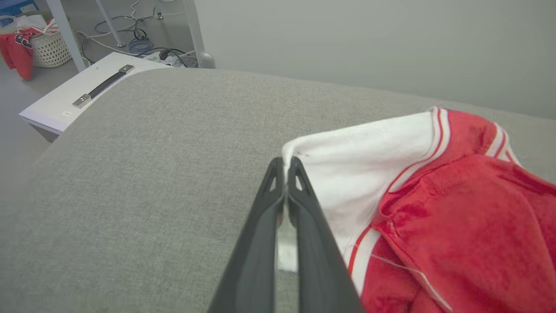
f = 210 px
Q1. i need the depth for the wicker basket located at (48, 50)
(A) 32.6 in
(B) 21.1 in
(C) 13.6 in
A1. A

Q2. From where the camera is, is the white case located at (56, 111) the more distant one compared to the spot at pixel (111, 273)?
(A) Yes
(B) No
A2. A

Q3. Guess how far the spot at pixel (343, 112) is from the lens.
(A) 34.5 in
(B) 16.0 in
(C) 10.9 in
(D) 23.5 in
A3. C

